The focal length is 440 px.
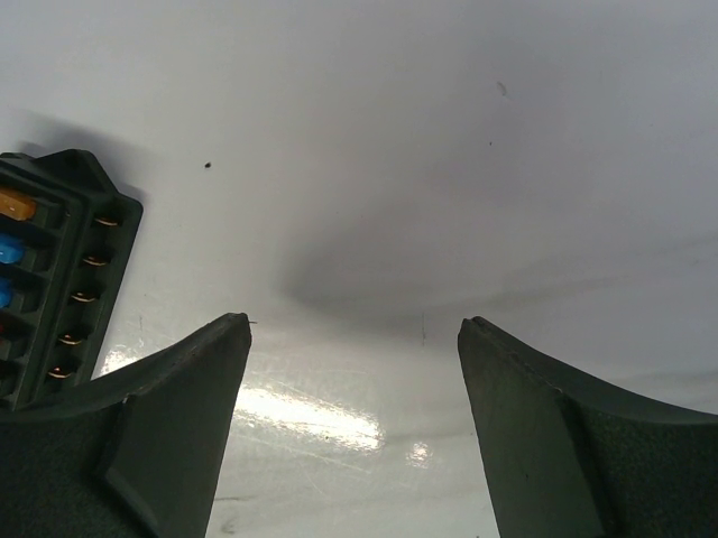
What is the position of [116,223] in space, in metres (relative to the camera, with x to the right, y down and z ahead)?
(-0.090, -0.018, 0.160)

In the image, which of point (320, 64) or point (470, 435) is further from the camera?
point (470, 435)

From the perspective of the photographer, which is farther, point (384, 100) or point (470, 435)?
point (470, 435)

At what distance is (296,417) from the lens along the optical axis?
0.18 m

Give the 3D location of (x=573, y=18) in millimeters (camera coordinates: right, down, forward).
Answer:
(73, -87, 150)

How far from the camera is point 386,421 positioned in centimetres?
18.0

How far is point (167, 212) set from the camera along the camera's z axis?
0.552 feet

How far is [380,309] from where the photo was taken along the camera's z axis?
0.17 m

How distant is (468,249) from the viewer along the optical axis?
16.6 centimetres

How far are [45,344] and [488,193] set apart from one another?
0.551 ft

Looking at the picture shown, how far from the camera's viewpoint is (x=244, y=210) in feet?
0.55

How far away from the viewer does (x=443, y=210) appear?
16.3 cm

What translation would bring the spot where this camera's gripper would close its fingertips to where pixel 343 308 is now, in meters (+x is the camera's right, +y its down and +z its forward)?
(-0.002, -0.004, 0.023)

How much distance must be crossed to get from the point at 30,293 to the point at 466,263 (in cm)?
15.1

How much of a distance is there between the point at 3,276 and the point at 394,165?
0.14 metres

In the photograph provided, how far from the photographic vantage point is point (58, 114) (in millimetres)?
164

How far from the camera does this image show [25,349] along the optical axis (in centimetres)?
15.0

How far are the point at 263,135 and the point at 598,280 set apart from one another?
13.7 cm

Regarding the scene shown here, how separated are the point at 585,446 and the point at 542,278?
0.10 metres

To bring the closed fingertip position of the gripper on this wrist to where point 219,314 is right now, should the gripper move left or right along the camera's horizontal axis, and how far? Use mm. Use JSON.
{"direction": "left", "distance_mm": 51}

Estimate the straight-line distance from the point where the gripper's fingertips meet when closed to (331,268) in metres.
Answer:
0.03

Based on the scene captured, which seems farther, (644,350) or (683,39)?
(644,350)

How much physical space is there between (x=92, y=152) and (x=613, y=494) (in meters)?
0.19

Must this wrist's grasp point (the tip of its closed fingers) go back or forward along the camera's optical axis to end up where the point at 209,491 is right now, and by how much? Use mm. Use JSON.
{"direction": "back", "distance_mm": 37}

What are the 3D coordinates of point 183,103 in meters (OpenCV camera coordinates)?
(-0.066, -0.062, 0.161)
